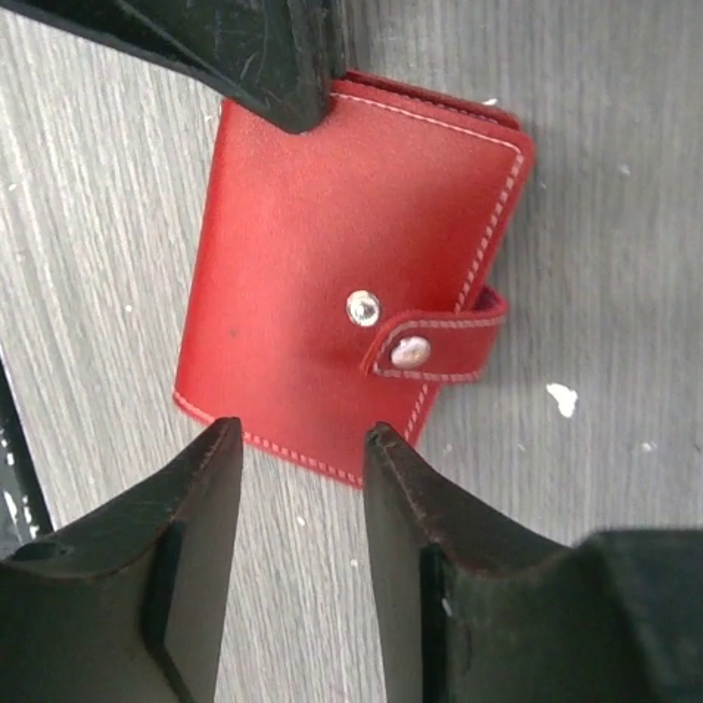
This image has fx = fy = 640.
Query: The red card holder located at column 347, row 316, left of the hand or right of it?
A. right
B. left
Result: A
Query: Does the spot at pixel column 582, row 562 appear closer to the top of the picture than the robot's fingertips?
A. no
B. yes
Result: A
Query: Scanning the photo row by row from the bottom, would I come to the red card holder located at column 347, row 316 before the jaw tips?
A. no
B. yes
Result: A
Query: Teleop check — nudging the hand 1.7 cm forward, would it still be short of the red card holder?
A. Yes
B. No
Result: A
